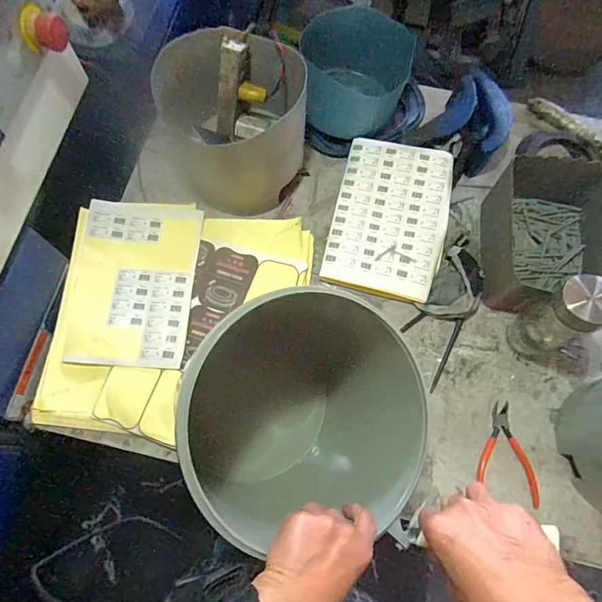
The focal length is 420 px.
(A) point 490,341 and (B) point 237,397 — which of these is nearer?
(B) point 237,397

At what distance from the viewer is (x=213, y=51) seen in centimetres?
67.3

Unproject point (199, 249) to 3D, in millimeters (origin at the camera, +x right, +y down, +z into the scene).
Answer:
(-174, -89, 727)

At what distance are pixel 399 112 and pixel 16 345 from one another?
793mm

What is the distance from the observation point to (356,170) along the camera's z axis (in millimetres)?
766

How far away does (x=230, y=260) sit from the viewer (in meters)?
0.719

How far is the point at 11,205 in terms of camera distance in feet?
1.761

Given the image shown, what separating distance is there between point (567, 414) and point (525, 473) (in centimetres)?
11.1

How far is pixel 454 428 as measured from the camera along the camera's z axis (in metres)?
0.650

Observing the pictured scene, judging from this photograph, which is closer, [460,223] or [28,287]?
[28,287]

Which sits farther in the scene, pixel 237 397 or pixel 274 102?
pixel 274 102

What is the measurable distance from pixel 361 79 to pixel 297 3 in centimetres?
122.0

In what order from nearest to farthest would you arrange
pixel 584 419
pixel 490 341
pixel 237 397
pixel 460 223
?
pixel 237 397, pixel 584 419, pixel 490 341, pixel 460 223

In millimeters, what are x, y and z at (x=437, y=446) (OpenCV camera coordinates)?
(205, 219, 640)

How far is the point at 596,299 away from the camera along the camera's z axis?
0.516 metres

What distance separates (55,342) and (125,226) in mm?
224

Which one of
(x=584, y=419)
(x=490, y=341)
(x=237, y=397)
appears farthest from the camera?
(x=490, y=341)

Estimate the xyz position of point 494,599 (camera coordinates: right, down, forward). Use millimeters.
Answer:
(119, 183, 260)

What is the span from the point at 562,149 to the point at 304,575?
2.789ft

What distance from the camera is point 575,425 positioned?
62.7 cm

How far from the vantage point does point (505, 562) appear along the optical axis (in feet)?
0.889

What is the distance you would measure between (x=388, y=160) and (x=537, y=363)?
427mm

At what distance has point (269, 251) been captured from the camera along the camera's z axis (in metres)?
0.726
